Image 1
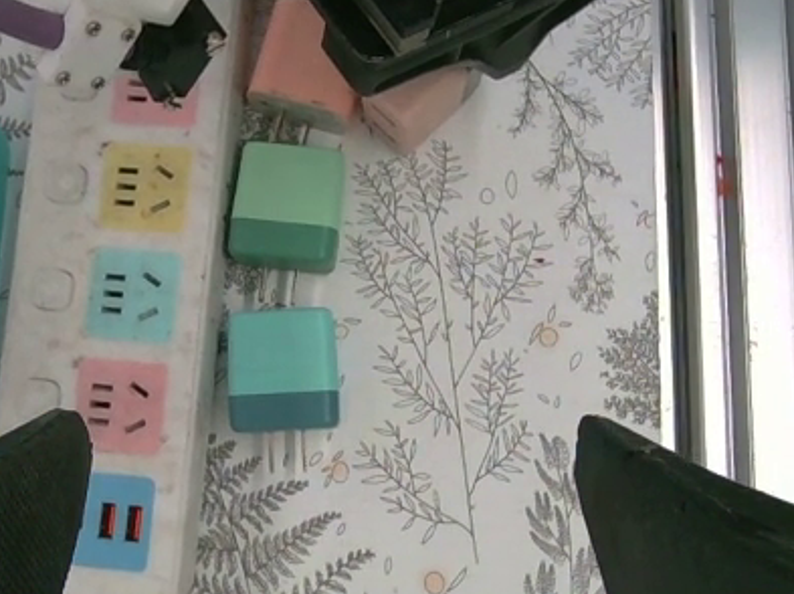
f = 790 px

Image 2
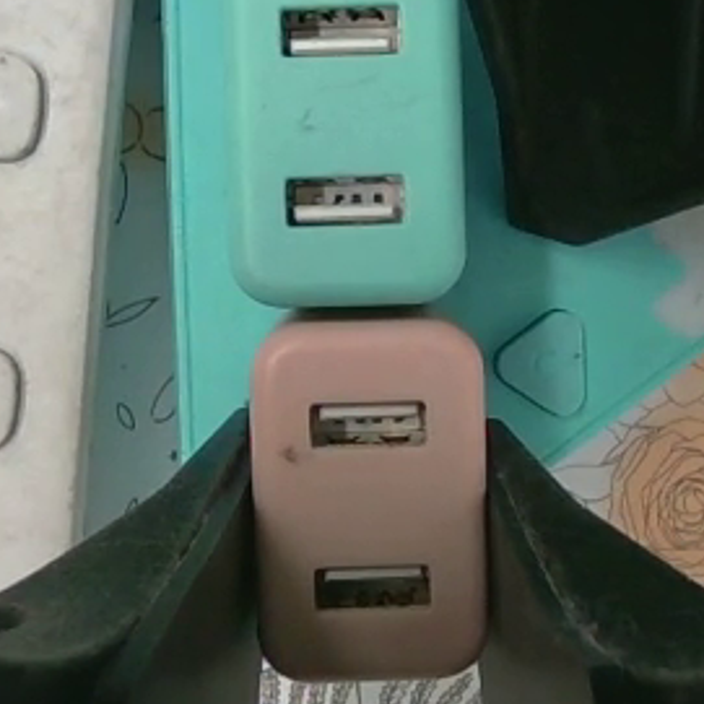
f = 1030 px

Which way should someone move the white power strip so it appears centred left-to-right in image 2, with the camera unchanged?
right

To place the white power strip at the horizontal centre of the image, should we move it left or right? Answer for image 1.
right

